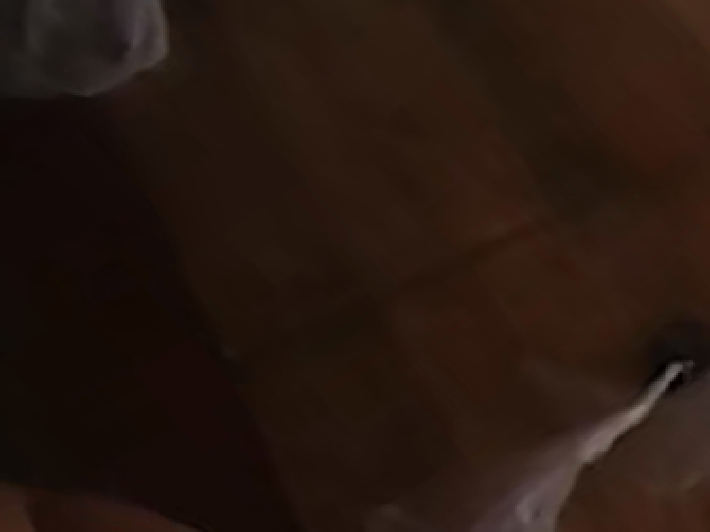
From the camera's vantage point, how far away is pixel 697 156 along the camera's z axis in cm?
76.4

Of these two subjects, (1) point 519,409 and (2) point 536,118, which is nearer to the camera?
(1) point 519,409

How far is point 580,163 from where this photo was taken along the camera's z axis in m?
0.771

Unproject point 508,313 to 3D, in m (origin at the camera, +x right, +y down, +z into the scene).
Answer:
(0.082, 0.025, 0.722)

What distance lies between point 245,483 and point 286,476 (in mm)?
21

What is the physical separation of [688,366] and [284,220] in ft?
1.056

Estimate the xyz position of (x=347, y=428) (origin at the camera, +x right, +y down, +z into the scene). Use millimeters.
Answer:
(-4, 83, 692)

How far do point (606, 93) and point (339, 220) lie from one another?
198 millimetres

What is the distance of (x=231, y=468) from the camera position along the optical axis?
2.167 feet

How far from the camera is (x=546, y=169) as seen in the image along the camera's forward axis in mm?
781

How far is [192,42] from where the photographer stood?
0.855 metres

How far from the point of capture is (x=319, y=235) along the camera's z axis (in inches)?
35.39

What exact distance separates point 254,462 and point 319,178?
11.01 inches

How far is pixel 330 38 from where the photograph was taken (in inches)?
34.16

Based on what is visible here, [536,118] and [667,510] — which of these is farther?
[536,118]

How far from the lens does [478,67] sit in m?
0.872

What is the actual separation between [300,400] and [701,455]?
0.204 meters

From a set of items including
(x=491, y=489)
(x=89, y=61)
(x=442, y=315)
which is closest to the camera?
(x=491, y=489)

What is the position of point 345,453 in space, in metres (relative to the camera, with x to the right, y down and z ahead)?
(-0.005, 0.094, 0.683)

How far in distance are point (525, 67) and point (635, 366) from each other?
26.2 cm

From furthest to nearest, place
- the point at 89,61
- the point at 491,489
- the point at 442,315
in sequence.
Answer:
the point at 89,61
the point at 442,315
the point at 491,489

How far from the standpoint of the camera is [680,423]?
65.7 centimetres

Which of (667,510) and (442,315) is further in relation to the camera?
(442,315)
